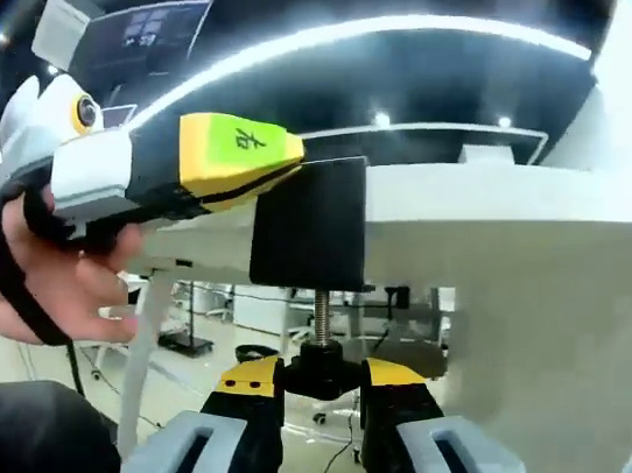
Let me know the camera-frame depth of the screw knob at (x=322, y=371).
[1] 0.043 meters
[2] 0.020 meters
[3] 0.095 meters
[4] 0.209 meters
3
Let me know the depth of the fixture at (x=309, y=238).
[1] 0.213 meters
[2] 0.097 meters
2
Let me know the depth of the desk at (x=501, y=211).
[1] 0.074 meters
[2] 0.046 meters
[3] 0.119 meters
1
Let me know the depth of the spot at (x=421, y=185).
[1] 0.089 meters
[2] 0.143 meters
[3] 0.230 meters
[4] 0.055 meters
1
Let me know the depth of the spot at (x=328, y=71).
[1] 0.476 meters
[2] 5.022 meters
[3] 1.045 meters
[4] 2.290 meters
4
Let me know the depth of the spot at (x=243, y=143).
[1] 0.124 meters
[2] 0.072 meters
2
